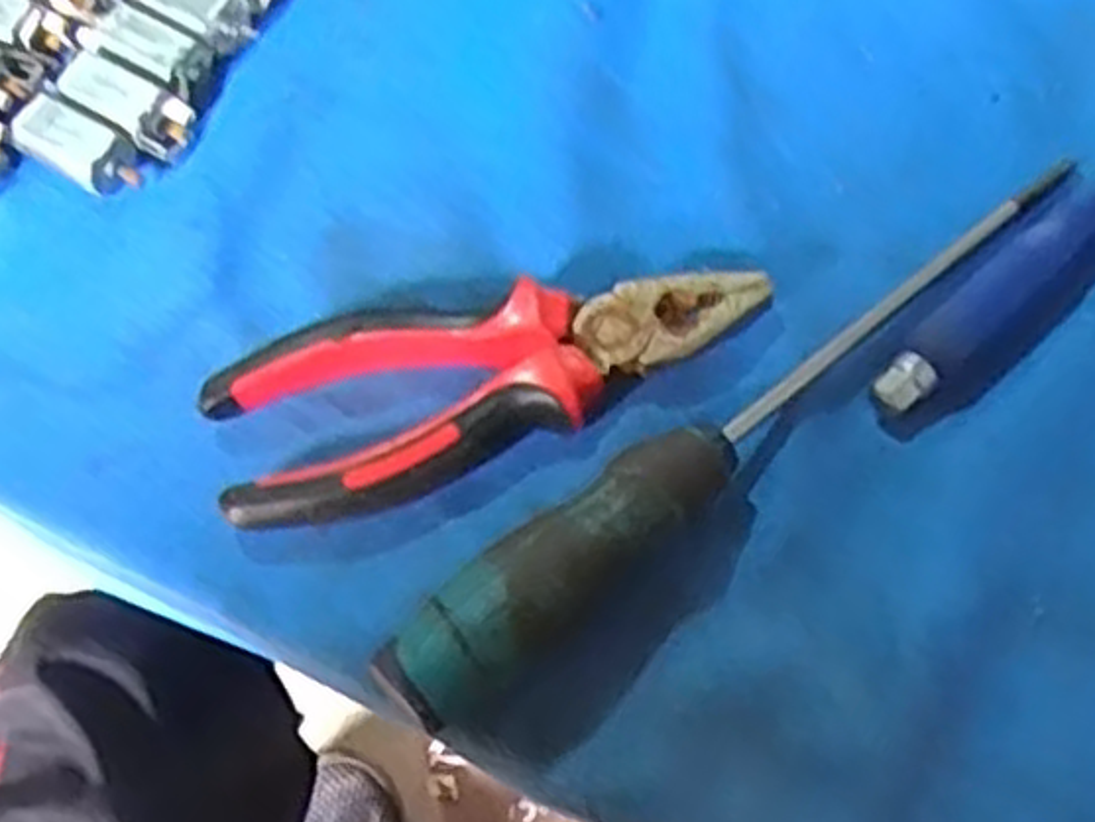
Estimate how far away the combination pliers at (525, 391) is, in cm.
34.5
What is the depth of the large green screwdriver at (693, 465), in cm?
33.4
